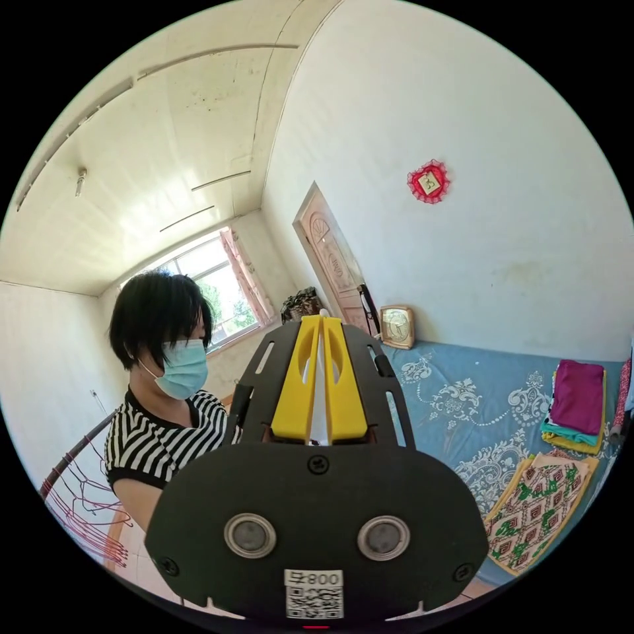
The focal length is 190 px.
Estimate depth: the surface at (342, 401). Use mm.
approximately 69 millimeters
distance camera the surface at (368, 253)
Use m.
approximately 1.671 meters
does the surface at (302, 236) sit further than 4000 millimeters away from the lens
no
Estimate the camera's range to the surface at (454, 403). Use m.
approximately 0.792 meters
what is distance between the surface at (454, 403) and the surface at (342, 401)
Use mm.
approximately 1100 millimeters
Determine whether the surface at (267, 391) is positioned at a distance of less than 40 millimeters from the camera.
no
